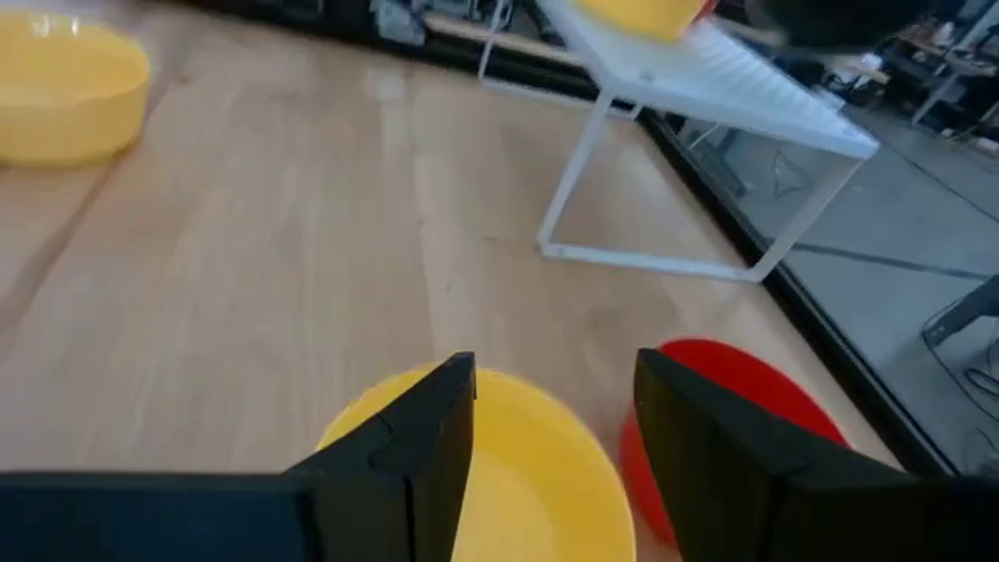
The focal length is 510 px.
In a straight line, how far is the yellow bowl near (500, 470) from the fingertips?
Roughly 5.6 in.
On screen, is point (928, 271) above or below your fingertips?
Above.
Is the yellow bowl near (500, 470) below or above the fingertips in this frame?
Below.
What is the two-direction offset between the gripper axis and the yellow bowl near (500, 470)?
Left 0.5 in, then down 4.2 in.
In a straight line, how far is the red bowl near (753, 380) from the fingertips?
Roughly 8.8 in.
